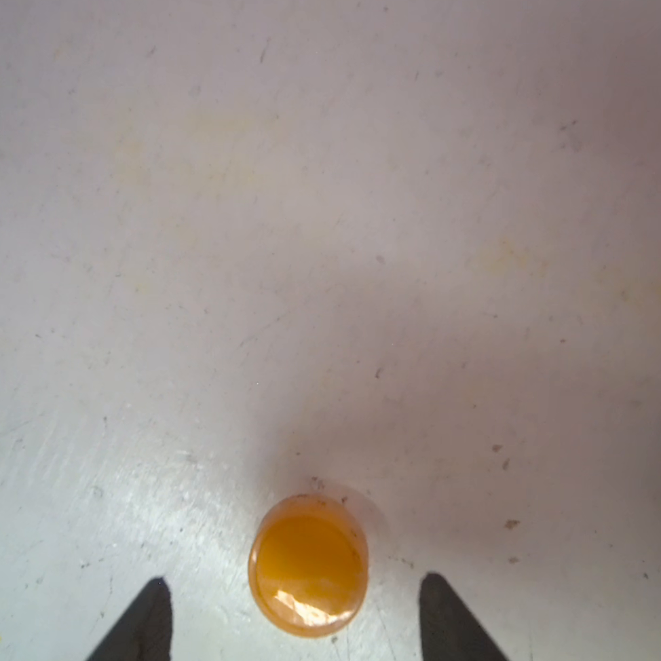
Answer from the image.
1. Please estimate the fingertips' distance from the lid at (x=309, y=568).
Close to 2.6 cm.
